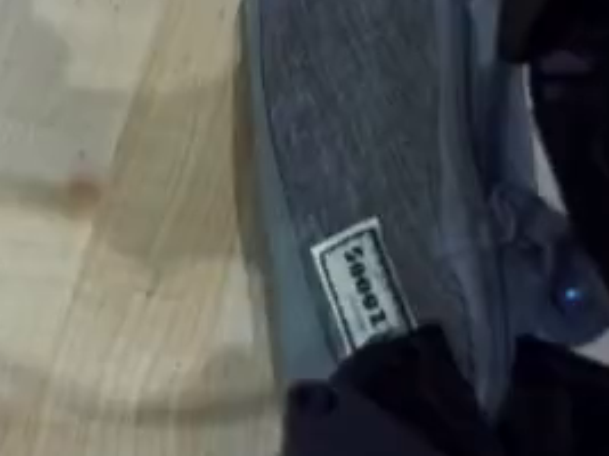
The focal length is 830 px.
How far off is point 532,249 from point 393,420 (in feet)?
0.17

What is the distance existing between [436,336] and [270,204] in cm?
8.5

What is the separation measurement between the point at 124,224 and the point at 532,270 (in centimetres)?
13.9

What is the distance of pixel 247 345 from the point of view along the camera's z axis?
0.826ft

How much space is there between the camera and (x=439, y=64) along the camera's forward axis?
0.675ft

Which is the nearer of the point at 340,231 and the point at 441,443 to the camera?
the point at 441,443

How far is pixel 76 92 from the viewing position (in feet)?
0.96

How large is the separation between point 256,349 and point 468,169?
9.2 cm

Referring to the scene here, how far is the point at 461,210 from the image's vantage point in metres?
0.19

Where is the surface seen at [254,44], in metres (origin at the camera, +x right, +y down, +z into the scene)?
(-0.017, -0.061, 0.281)

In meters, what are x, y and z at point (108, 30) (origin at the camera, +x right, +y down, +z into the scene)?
(-0.073, -0.073, 0.313)

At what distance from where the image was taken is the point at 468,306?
0.18m

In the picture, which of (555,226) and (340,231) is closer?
(555,226)

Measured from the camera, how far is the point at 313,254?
229mm

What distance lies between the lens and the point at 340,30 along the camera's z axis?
0.24 m

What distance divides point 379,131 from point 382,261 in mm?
35

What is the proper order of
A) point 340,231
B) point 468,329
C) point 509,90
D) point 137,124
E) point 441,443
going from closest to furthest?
point 441,443
point 468,329
point 509,90
point 340,231
point 137,124

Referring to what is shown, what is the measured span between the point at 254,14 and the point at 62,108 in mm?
74

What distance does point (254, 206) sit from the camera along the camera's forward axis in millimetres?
281

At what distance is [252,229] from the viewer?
0.904 feet

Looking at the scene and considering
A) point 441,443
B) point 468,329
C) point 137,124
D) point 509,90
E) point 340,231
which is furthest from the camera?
point 137,124

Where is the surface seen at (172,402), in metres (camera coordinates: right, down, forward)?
(-0.039, 0.051, 0.237)

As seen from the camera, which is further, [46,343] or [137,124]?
[137,124]
